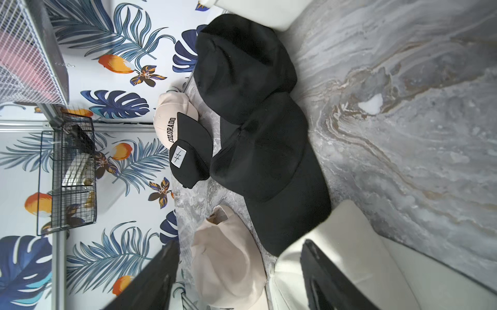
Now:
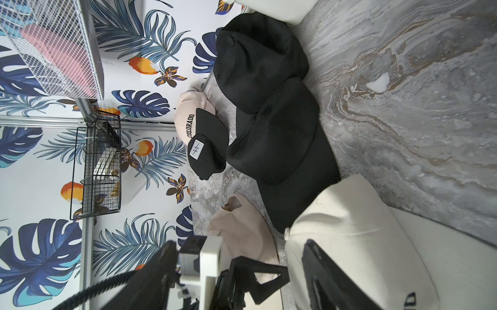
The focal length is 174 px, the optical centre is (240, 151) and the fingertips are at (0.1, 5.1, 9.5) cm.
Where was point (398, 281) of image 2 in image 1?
out of view
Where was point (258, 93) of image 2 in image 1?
[243, 105]
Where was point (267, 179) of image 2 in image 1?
[253, 197]
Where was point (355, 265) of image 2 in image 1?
out of view
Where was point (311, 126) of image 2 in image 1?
[299, 145]
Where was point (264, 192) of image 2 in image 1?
[250, 207]
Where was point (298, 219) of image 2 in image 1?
[284, 255]
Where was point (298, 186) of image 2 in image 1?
[285, 205]
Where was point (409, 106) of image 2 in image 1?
[404, 132]
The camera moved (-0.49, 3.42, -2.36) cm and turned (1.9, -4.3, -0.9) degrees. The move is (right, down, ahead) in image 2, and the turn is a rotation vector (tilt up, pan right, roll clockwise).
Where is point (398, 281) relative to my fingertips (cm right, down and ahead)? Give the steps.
Same point in image 1: out of view, so can't triangulate
Depth by eye ≈ 14.0 cm
Right of the camera ≈ 12.8 cm
Down from the camera ≈ 9.8 cm
From the fingertips = (right, down, depth) − fingertips = (12.8, 9.8, 14.0) − (0.1, 5.1, 9.5) = (12.7, 4.7, 4.5) cm
Between the fingers? no
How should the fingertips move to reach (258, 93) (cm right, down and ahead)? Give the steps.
Same point in image 1: (243, 105)
Lens distortion: small
With the camera's turn undone = (243, 105) rotated by (-1.9, 4.3, 0.9) degrees = (257, 111)
Disparity in y = 111 − 93 = 18 px
Pixels from centre = 111 − 151 = -40 px
Depth = (focal length × move down − pixels from centre × move ahead) ÷ disparity = (174 × 3.42 − (-40) × (-2.36)) ÷ 18 = (595.08 − 94.4) ÷ 18 = 500.68 ÷ 18 = 27.8 cm
Right of the camera ≈ 2.9 cm
Down from the camera ≈ -8.7 cm
From the fingertips = (right, down, depth) − fingertips = (2.9, -8.7, 27.8) − (0.1, 5.1, 9.5) = (2.8, -13.8, 18.3) cm
Between the fingers? no
